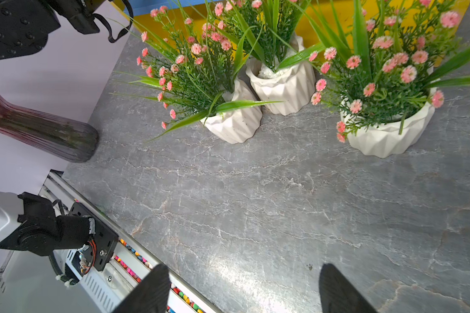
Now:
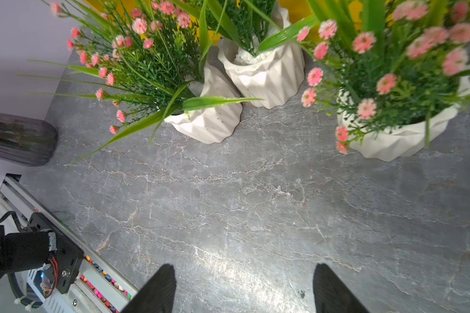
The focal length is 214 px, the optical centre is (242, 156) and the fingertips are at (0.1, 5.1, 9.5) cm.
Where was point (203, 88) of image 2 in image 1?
[234, 96]
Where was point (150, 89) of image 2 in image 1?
[195, 95]
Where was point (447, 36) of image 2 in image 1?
[408, 59]
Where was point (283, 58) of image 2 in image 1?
[298, 74]
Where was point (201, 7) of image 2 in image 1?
[241, 37]
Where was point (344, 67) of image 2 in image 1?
[343, 80]
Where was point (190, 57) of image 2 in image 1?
[225, 72]
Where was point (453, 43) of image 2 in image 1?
[414, 64]
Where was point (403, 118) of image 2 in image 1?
[386, 117]
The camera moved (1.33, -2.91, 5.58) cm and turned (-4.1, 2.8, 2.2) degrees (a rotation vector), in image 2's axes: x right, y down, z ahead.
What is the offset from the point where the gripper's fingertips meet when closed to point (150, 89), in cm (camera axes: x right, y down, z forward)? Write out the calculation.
Same point in image 1: (195, 95)
Lens distortion: small
With the camera's turn undone = (195, 95) rotated by (4.1, -2.8, -2.2) degrees = (180, 79)
Shift in x = 180 - 150 = 30 px
Pixels from centre = 180 - 242 = -62 px
Depth = (focal length · move right - pixels from centre · move ahead) / shift = (214 · 1.33 - (-62) · 5.58) / 30 = (284.62 - (-345.96)) / 30 = 630.58 / 30 = 21.0 cm
Right of the camera ≈ -9.0 cm
Down from the camera ≈ -6.1 cm
Offset = (right, down, depth) - fingertips = (-9.0, -6.1, 21.0) - (0.1, 5.1, 9.5) = (-9.1, -11.2, 11.5) cm
Would closing now pinch that exact spot? no
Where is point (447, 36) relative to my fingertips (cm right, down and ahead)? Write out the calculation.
Same point in image 1: (408, 59)
Lens distortion: small
With the camera's turn undone = (408, 59) rotated by (4.1, -2.8, -2.2) degrees = (393, 38)
Shift in x = 393 - 447 = -54 px
Pixels from centre = 393 - 242 = 151 px
Depth = (focal length · move right - pixels from centre · move ahead) / shift = (214 · 1.33 - 151 · 5.58) / (-54) = (284.62 - 842.58) / (-54) = -557.96 / (-54) = 10.3 cm
Right of the camera ≈ 9.9 cm
Down from the camera ≈ -5.4 cm
Offset = (right, down, depth) - fingertips = (9.9, -5.4, 10.3) - (0.1, 5.1, 9.5) = (9.8, -10.5, 0.8) cm
Would closing now pinch that exact spot? no
